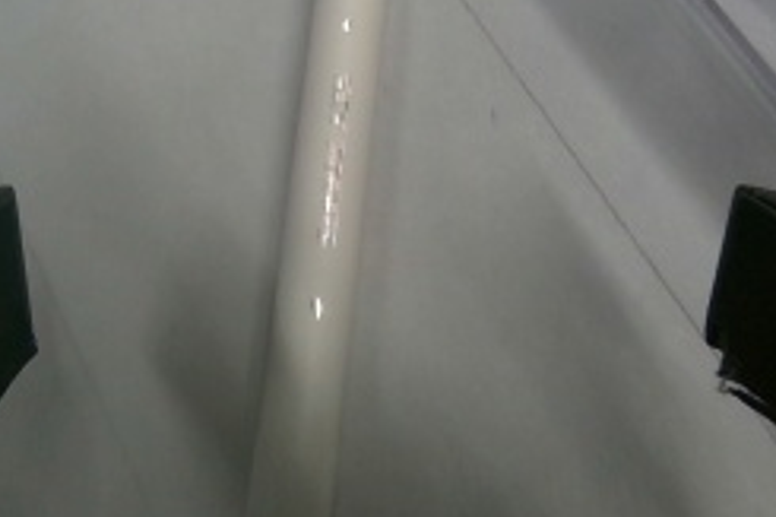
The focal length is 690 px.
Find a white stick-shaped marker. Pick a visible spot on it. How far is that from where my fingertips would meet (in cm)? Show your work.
Where the fingertips would meet: at (357, 207), depth ≈ 11.2 cm
White stick-shaped marker: at (321, 255), depth ≈ 11.0 cm
Ahead = object depth - fingertip depth = 11.0 - 11.2 = -0.2 cm
Right of the fingertips ≈ -0.6 cm
Down from the fingertips ≈ 0.8 cm
Distance = √(ahead² + right² + down²) = √((-0.2)² + (-0.6)² + 0.8²) = 1.0 cm
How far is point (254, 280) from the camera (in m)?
0.119
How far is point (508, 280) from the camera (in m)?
0.118
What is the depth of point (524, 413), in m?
0.112
